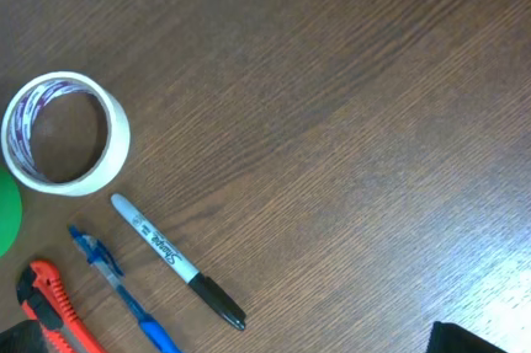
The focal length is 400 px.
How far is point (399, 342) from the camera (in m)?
0.277
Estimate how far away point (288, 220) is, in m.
0.291
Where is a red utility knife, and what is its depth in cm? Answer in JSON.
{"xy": [42, 297], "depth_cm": 29.6}
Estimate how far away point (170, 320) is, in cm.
29.5
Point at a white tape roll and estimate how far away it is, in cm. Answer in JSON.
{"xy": [48, 86], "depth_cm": 30.1}
